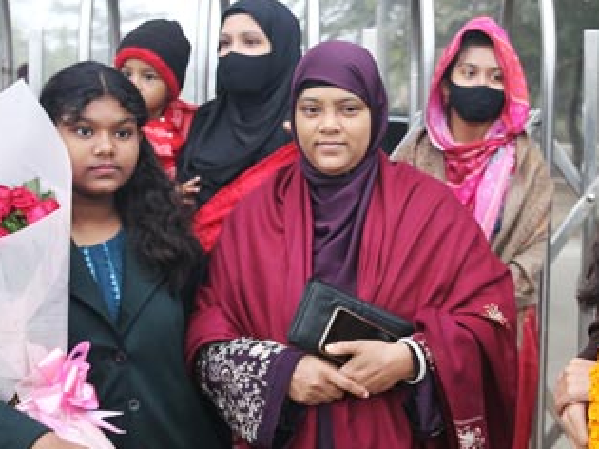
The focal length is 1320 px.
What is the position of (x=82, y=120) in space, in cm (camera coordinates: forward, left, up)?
(263, 42, 20)

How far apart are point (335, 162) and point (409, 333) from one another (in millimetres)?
368

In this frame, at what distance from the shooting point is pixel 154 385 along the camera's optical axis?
8.44ft

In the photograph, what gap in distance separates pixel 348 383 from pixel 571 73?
21.7m

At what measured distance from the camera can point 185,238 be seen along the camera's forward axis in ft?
8.71

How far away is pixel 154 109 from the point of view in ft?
12.6

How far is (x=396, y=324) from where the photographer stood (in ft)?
8.18

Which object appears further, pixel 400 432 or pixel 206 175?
pixel 206 175

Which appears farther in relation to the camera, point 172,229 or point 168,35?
point 168,35

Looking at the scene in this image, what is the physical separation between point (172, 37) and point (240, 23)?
0.52 m

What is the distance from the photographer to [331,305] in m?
2.44

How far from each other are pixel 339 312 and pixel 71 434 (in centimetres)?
54

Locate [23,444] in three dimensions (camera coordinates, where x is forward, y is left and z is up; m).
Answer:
(2.36, 0.49, -0.39)

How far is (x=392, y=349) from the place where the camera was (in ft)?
8.04

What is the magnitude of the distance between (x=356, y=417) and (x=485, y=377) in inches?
12.4

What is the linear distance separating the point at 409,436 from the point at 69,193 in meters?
0.79

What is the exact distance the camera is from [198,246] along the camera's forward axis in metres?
2.70

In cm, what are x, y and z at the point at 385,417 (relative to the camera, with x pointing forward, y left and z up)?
(251, -16, -37)

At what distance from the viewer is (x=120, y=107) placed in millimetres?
2655

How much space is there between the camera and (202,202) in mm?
3489

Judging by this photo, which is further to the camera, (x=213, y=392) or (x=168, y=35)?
(x=168, y=35)
